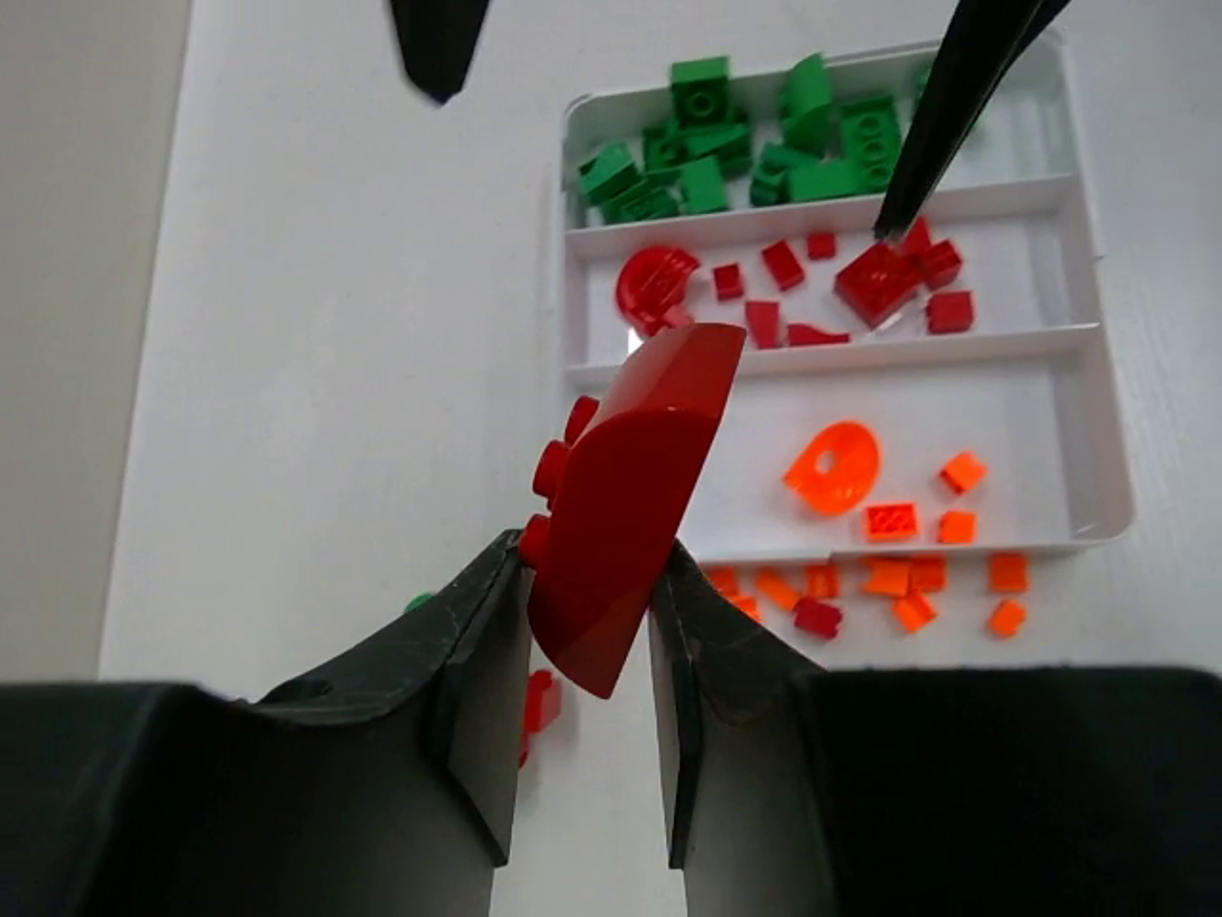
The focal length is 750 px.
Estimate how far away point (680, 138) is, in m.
0.418
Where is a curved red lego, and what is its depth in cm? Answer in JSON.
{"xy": [617, 488], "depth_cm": 11.7}
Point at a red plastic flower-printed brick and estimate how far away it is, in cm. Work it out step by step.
Position in the image: (881, 281)
Edge pixels: (852, 306), (904, 258)
Size in pixels = √((904 - 852)² + (306 - 258)²) = 71 px
True size ≈ 3.6 cm
Distance = focal length · true size / size in pixels = 750 · 3.6 / 71 = 38.0 cm
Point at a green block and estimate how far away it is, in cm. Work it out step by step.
Position in the image: (697, 81)
Edge pixels: (671, 92), (728, 90)
Size in pixels = √((728 - 671)² + (92 - 90)²) = 57 px
True size ≈ 3.0 cm
Distance = focal length · true size / size in pixels = 750 · 3.0 / 57 = 39.5 cm
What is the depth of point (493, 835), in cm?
10.0
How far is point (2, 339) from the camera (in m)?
0.422
